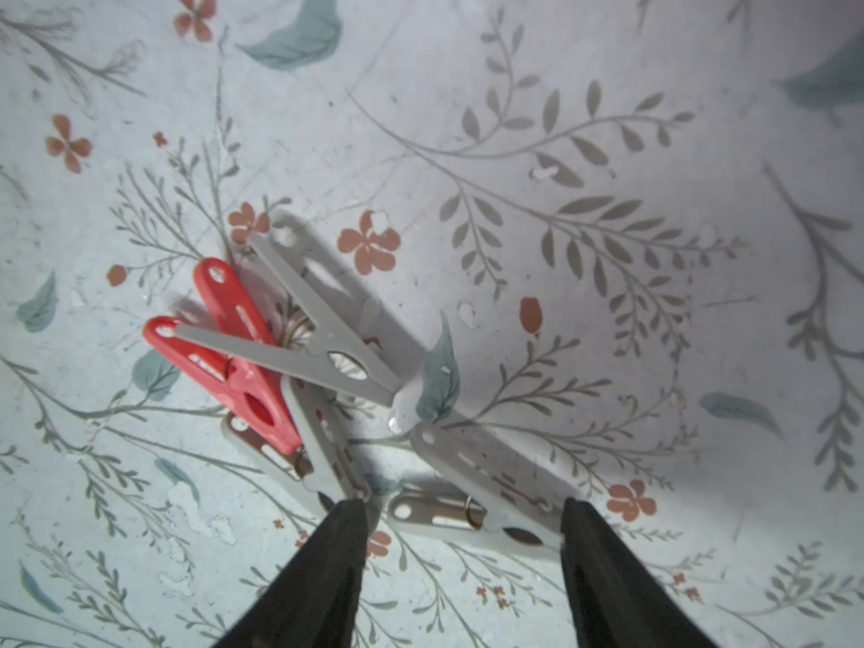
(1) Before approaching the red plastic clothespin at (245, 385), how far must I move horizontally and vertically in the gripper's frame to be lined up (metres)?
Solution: left: 0.063 metres, up: 0.025 metres
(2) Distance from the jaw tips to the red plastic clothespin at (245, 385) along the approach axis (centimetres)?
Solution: 2.2 centimetres
